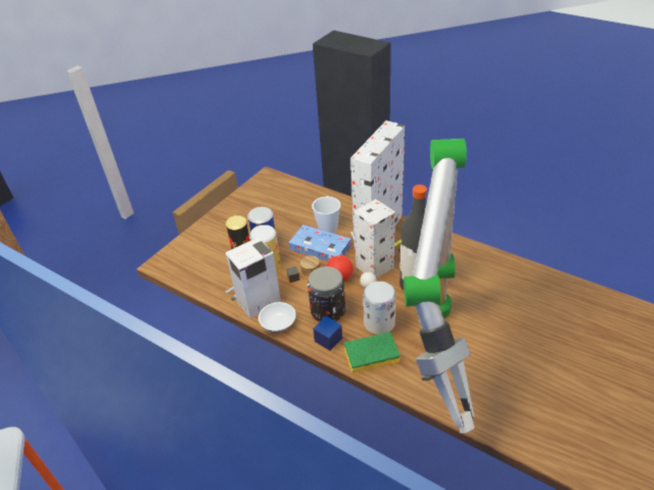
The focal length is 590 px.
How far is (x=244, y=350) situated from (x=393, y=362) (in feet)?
4.286

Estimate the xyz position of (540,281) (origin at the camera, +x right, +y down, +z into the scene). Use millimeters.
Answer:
(541, 92, 1486)

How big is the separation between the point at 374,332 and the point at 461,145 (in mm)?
491

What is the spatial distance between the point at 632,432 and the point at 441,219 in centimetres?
57.9

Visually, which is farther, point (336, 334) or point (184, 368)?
point (336, 334)

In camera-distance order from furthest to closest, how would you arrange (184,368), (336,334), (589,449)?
(336,334)
(589,449)
(184,368)

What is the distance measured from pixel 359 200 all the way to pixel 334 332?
346mm

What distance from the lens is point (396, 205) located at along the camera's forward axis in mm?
1644

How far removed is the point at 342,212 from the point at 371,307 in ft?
1.556

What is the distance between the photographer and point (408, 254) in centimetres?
139.7

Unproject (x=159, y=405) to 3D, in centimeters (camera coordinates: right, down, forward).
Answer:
(-28.2, 27.2, 101.4)

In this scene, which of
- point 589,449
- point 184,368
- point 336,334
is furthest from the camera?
point 336,334

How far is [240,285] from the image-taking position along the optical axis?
1391 mm

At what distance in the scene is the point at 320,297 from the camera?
1362 mm

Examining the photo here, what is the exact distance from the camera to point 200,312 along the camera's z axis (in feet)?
8.839

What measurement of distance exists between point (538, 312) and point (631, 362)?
22.7 cm

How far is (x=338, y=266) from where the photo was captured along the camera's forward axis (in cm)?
148.3

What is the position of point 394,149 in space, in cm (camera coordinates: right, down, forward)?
(17.3, -24.3, 150.1)

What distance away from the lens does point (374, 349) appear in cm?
132.8

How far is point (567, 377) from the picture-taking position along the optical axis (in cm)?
126.8

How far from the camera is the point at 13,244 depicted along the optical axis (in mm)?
2257
